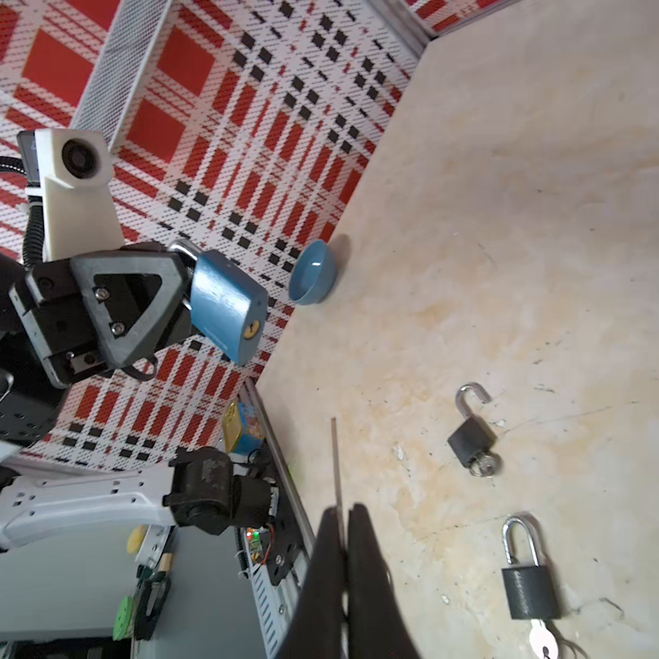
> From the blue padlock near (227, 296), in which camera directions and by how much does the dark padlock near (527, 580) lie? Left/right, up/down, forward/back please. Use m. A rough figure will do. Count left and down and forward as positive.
[-0.18, 0.18, 0.07]
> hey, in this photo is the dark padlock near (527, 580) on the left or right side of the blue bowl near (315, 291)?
right
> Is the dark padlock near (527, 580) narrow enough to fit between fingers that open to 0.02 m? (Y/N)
N
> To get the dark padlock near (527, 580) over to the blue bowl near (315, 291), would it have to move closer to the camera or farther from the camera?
farther
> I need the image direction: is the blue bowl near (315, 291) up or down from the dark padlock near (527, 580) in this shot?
up
